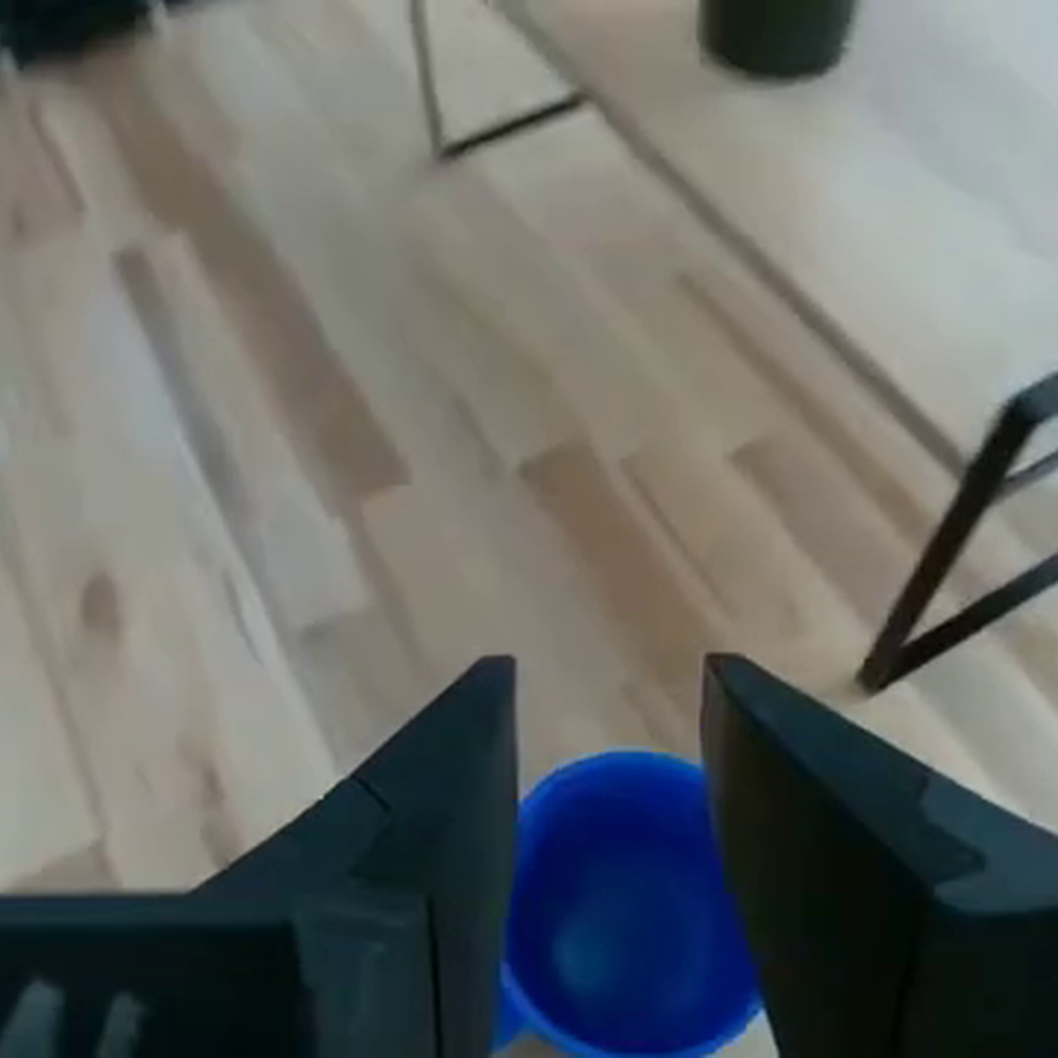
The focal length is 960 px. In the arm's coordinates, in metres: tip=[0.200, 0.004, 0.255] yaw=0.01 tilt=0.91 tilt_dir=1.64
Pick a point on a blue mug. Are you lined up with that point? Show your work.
Blue mug: pixel (606, 918)
Spot straight below the gripper: (615, 986)
Gap right in the picture ≈ -0.002 m
Gap up in the picture ≈ 0.023 m
Picture right, in the arm's axes = (cos(yaw), sin(yaw)) = (cos(0.01), sin(0.01)) = (1.000, 0.010)
Picture up, in the arm's axes = (-sin(yaw), cos(yaw)) = (-0.010, 1.000)
Move = gap right × picture right + gap up × picture up = -0.002 × (1.000, 0.010) + 0.023 × (-0.010, 1.000) = (-0.002, 0.023) m
Goal = tip + move = (0.200, 0.004) + (-0.002, 0.023) = (0.198, 0.027) m
Length of the move = √((-0.002)² + 0.023²) = 0.023 m
Lined up (within 0.02 m)? 0.023 ≥ 0.02, so no
